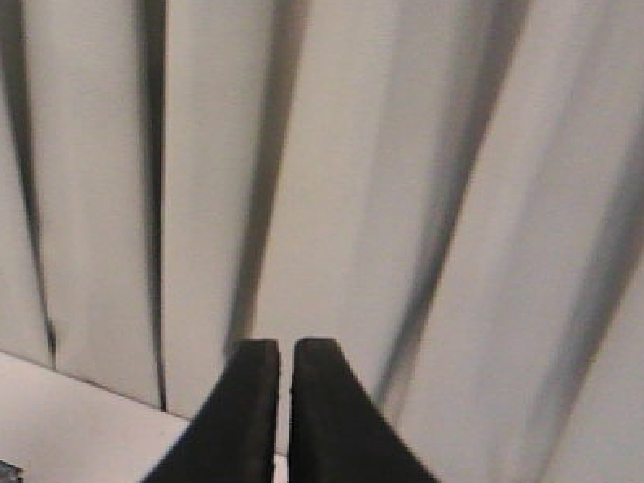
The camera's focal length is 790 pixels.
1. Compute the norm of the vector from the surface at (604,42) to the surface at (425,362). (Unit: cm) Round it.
Approx. 26 centimeters.
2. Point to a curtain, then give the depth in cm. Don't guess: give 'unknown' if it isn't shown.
(420,78), 49 centimeters
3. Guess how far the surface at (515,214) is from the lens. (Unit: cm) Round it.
Approx. 50 centimeters.
